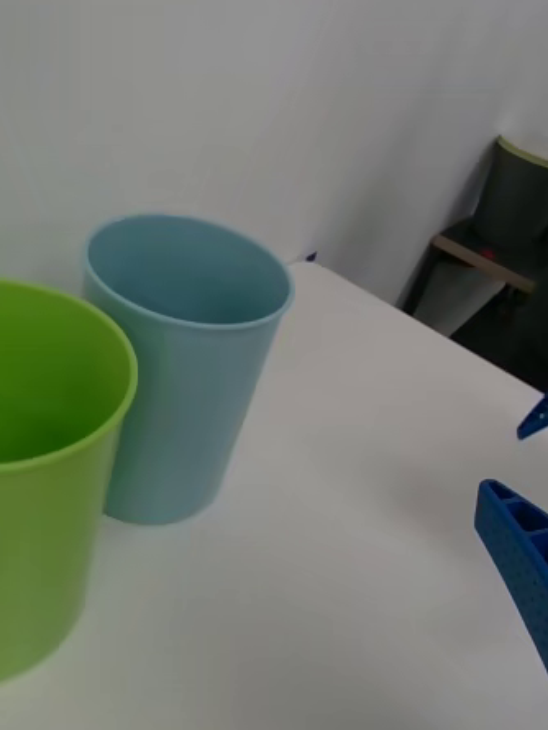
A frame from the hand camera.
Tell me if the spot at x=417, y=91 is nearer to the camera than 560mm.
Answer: no
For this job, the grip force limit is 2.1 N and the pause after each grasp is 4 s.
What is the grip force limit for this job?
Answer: The grip force limit is 2.1 N.
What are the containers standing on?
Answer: A plain white tabletop
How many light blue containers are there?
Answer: Just one
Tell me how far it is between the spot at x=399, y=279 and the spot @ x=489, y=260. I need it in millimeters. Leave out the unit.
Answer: 232
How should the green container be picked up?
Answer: Grip it gently by the rim or side so that the thin wall doesn't bend.
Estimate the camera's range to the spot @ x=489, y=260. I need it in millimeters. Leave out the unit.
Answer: 1554
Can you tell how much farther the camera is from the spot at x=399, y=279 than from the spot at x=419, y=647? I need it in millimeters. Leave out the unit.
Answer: 965
